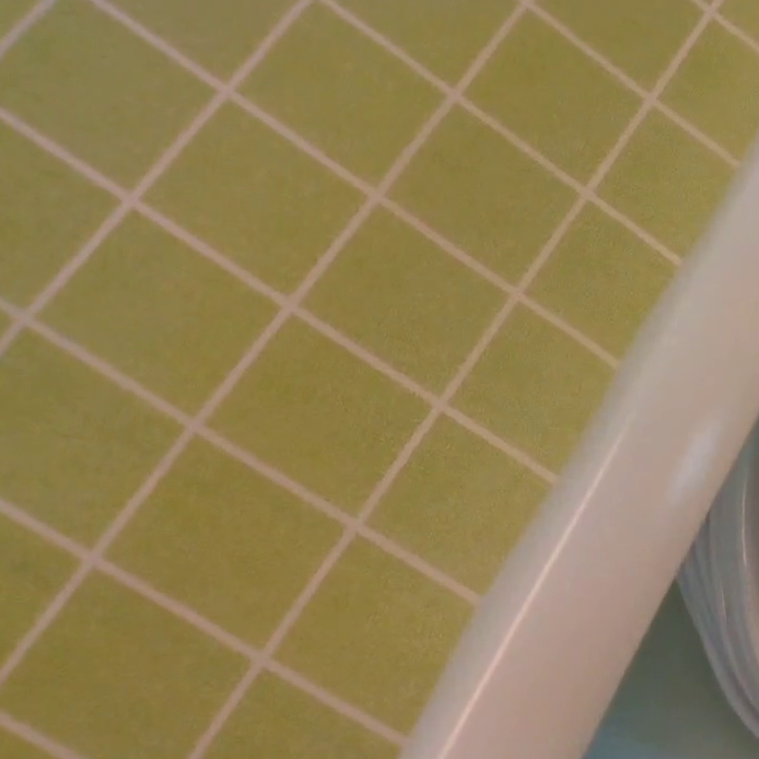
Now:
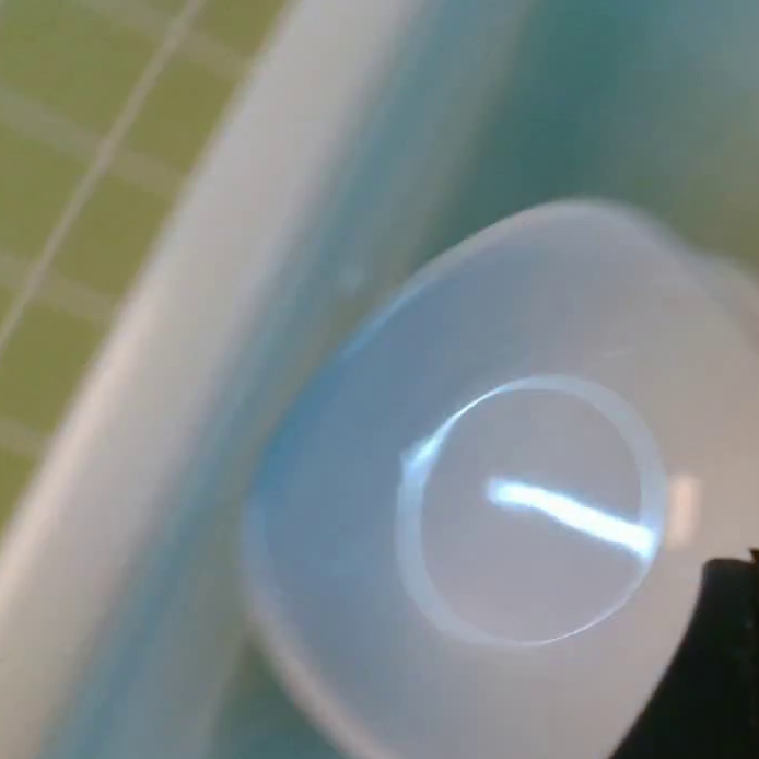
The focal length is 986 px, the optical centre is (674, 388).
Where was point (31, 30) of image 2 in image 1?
out of view
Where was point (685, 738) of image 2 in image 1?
on the gripper
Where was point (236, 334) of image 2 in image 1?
out of view
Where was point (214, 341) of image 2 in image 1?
out of view
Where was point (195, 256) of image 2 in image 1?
out of view
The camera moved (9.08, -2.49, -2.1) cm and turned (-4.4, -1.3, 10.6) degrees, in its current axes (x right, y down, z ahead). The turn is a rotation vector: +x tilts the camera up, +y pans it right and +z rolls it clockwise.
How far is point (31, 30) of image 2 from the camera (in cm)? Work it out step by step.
Same point in image 1: out of view, so can't triangulate
Depth: about 29.7 cm
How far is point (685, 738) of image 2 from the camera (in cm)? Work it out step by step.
Same point in image 1: it moves with the camera, so can't triangulate
Depth: about 8.2 cm
